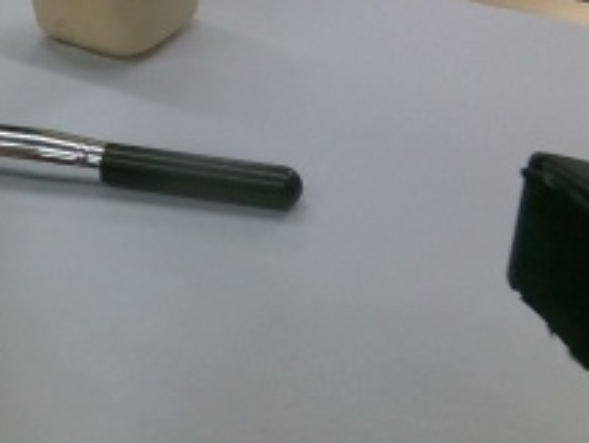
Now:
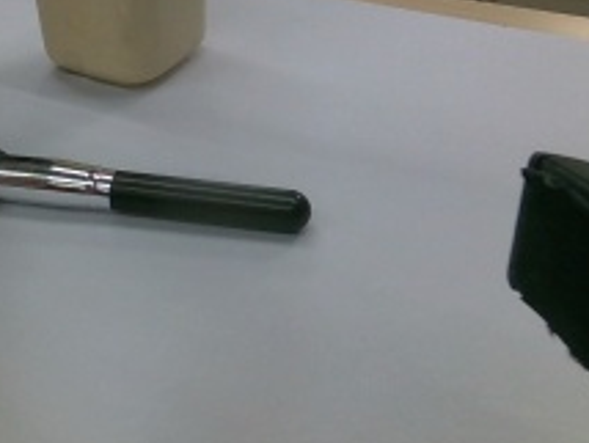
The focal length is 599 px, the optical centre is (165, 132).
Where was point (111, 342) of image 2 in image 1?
[100, 314]
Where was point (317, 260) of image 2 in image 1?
[307, 236]
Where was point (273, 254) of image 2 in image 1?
[266, 232]
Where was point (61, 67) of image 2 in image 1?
[52, 36]
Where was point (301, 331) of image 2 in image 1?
[289, 307]
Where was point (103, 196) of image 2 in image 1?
[94, 168]
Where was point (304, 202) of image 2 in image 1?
[295, 178]
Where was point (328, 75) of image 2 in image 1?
[321, 52]
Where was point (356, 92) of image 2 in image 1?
[349, 69]
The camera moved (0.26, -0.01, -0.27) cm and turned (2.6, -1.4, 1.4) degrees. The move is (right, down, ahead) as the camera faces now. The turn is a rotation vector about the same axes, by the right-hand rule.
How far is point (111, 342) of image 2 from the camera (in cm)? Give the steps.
Match in image 1: (100, 314)
Lens distortion: small
Without the rotation = (100, 314) rotated by (-2.6, 1.4, -1.4) degrees = (119, 345)
Shift in x = 119 - 111 = 8 px, too small to triangulate
Estimated depth ≈ 20.0 cm
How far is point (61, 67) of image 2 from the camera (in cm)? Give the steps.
Match in image 1: (52, 36)
Lens distortion: small
Without the rotation = (52, 36) rotated by (-2.6, 1.4, -1.4) degrees = (66, 67)
Shift in x = 66 - 61 = 5 px, too small to triangulate
Estimated depth ≈ 36.4 cm
